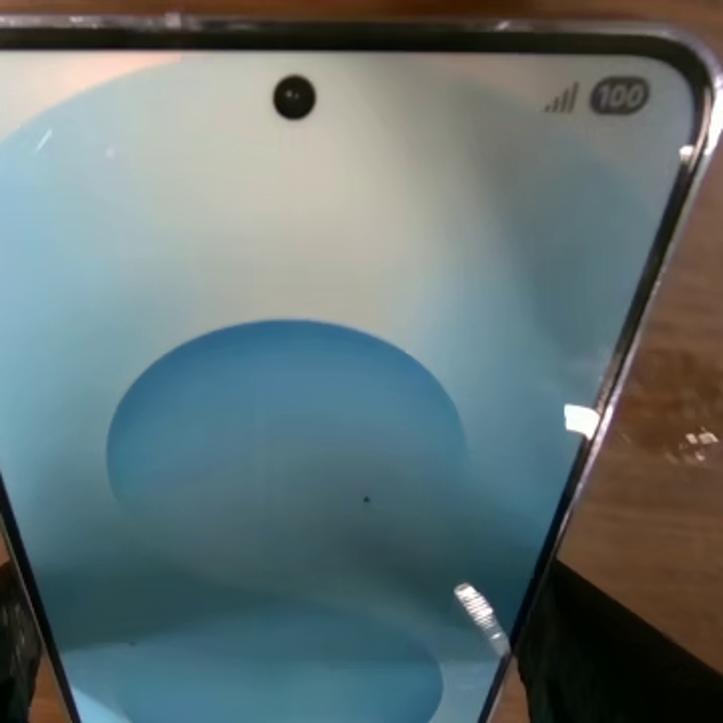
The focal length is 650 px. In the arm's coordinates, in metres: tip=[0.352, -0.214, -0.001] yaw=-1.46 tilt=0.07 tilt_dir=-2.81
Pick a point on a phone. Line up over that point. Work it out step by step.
Phone: pixel (288, 239)
Where the gripper would land: (271, 594)
Gap right in the image ≈ 0.001 m
Gap up in the image ≈ 0.057 m
Image right, in the arm's axes = (cos(yaw), sin(yaw)) = (cos(-1.46), sin(-1.46)) = (0.111, -0.994)
Image up, in the arm's axes = (-sin(yaw), cos(yaw)) = (0.994, 0.111)
Move = gap right · image right + gap up · image up = 0.001 · (0.111, -0.994) + 0.057 · (0.994, 0.111) = (0.057, 0.005) m
New position = tip + move = (0.352, -0.214) + (0.057, 0.005) = (0.409, -0.209) m
Distance to move = √(0.057² + 0.005²) = 0.057 m
Lined up before moving (within 0.02 m)? 0.057 ≥ 0.02, so no
